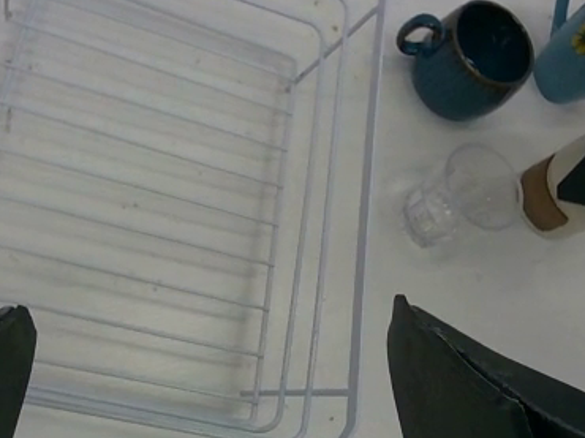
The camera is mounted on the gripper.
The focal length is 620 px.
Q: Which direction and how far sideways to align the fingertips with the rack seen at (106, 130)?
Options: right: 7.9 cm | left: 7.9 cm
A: left: 7.9 cm
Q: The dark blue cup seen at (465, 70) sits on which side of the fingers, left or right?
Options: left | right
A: right
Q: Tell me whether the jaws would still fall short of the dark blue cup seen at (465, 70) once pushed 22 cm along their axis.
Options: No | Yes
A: Yes
